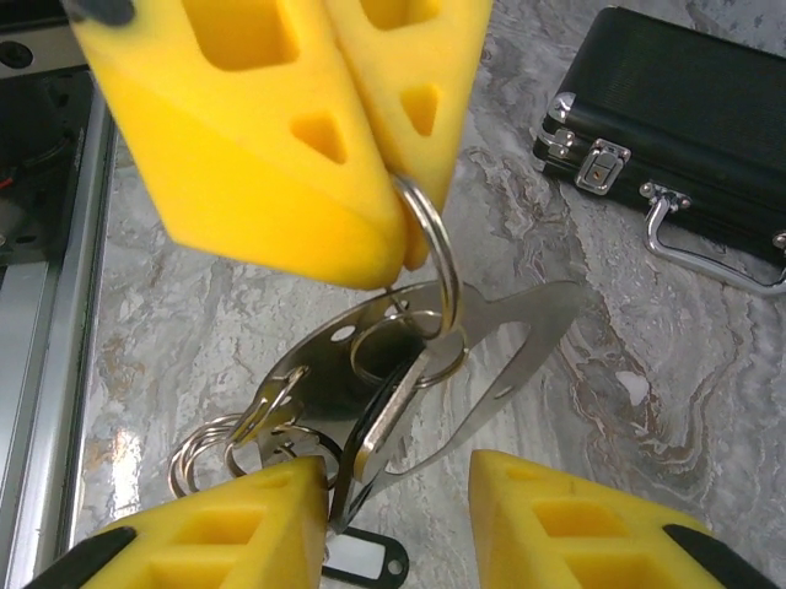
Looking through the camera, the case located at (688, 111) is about 346 mm away.
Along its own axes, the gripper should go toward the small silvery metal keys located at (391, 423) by 2 mm left and 12 mm up.
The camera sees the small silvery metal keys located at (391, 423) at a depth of 89 mm.
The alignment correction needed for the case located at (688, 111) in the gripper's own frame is 214 mm right and 46 mm up.
